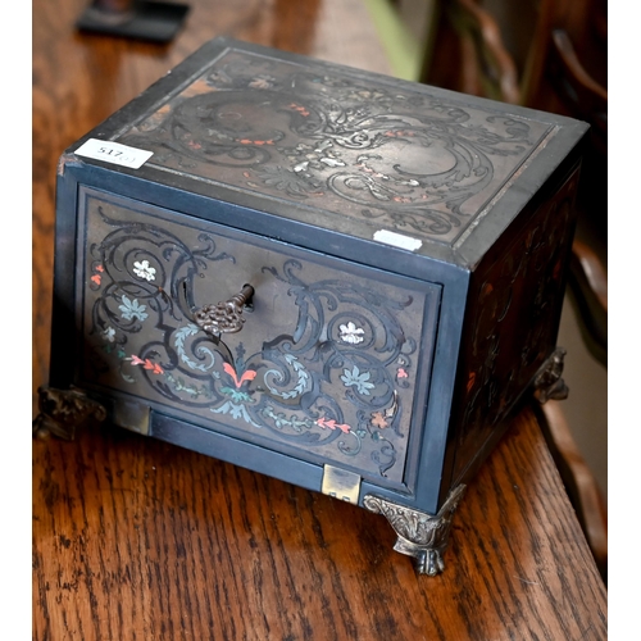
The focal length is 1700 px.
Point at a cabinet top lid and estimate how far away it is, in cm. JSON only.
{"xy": [342, 145], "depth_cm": 106.5}
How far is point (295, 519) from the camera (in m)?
1.091
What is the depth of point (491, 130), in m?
1.095
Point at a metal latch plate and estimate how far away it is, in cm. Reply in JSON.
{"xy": [341, 483], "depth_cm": 105.8}
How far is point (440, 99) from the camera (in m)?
1.129
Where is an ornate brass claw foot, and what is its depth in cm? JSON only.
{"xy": [419, 530], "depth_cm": 104.3}
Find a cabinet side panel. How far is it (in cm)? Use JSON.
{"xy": [510, 321], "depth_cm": 105.9}
